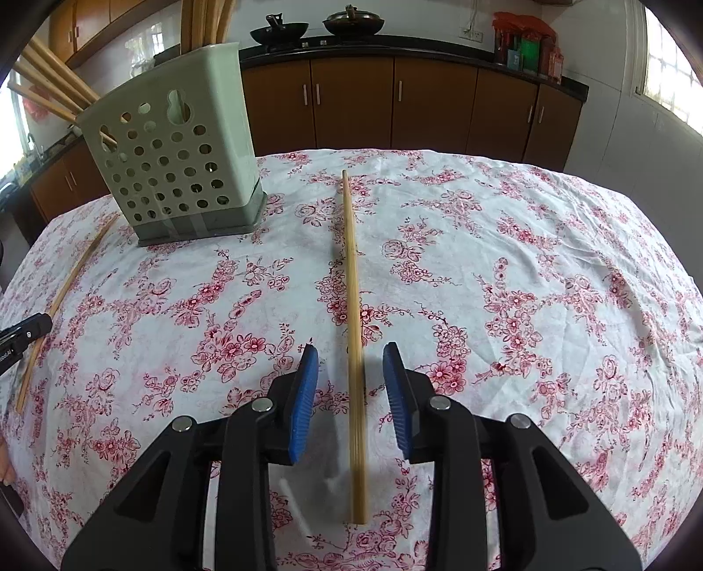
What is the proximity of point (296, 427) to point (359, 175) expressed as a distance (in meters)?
0.23

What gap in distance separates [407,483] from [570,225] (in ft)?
0.88

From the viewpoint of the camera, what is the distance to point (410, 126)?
3.735 ft

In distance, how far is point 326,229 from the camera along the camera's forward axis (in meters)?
0.19

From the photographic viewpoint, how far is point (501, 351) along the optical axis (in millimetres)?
126

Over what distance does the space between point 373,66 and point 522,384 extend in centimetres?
128.9

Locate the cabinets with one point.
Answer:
(399, 103)

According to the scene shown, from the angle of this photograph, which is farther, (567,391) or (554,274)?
(554,274)

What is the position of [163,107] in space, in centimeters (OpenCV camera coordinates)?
(-11.5, -10.9, 10.9)

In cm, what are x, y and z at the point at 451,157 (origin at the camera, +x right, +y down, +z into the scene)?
(12.3, -15.6, 28.8)

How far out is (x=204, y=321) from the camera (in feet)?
0.47

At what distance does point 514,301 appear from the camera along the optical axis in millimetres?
148

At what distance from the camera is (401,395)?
8.2 centimetres

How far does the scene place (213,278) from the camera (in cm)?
16.6

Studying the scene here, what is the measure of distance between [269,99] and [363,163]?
111.1 cm

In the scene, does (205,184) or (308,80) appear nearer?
(205,184)

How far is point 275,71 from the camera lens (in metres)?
0.90

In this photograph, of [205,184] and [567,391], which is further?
[205,184]
